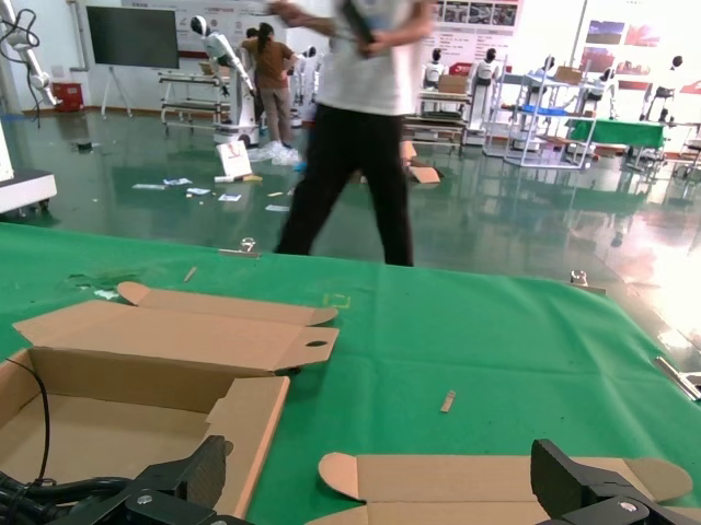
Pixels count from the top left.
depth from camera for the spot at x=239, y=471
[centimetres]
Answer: about 29.1 cm
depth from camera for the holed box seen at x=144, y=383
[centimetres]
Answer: about 40.5 cm
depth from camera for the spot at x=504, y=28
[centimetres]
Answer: about 512.3 cm
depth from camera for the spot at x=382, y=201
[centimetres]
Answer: about 167.9 cm
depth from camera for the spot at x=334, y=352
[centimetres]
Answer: about 51.5 cm
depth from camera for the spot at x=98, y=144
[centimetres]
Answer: about 456.2 cm
